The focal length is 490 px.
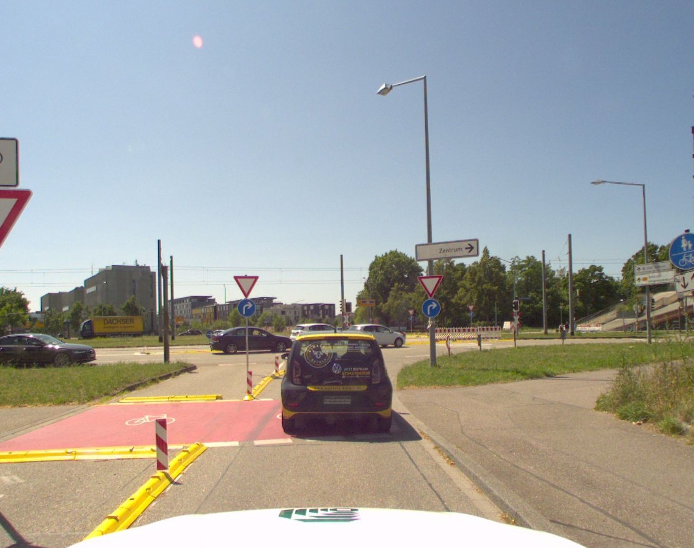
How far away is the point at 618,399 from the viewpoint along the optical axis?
290 inches

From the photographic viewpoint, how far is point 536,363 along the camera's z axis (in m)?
16.5

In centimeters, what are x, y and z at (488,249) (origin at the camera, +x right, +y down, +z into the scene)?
(2023, -322, 7369)

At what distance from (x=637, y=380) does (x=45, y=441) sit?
832 cm

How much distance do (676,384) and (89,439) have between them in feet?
24.8

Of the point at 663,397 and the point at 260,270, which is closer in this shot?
the point at 663,397

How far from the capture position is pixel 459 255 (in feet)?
52.9

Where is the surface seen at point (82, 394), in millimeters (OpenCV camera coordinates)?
(-5704, 2573, 9890)

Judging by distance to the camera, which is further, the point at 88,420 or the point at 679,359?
the point at 88,420

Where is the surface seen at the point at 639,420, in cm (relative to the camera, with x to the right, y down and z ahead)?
(386, 195, 665)

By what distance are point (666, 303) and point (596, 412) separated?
84.5 metres

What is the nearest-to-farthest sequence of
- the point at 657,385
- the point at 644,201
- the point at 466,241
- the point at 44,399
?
the point at 657,385 < the point at 44,399 < the point at 466,241 < the point at 644,201

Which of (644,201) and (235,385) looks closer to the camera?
(235,385)

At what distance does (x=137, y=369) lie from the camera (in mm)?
15187

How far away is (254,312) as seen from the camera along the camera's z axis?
16021 millimetres

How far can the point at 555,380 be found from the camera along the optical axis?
1278cm

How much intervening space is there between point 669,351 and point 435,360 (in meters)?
11.1

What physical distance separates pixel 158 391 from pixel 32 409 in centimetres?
287

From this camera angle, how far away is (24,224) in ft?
14.8

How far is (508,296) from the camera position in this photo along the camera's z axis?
69074 millimetres

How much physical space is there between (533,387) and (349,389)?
632 cm

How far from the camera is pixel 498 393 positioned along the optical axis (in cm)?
1043

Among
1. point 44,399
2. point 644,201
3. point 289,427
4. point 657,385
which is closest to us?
point 289,427
